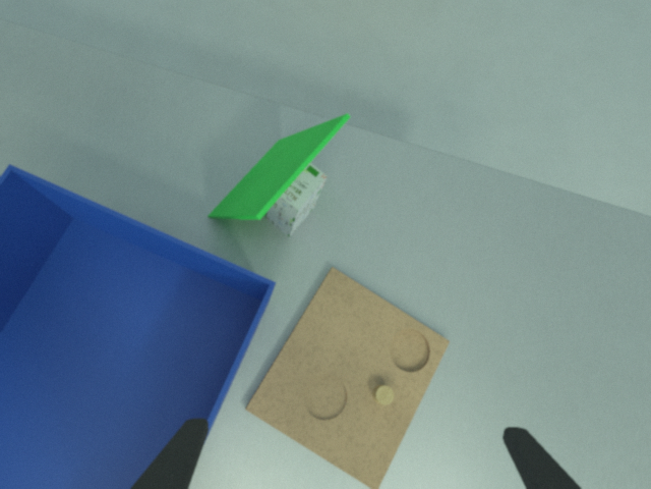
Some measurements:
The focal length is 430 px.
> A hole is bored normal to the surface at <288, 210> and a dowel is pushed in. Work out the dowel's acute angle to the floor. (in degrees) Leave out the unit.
0
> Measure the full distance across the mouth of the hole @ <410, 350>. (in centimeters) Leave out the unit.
4
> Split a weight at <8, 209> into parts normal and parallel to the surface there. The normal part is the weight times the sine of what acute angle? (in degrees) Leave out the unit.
0
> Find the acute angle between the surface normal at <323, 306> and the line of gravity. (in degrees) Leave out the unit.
0
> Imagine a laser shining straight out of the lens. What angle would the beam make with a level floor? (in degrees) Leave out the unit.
73
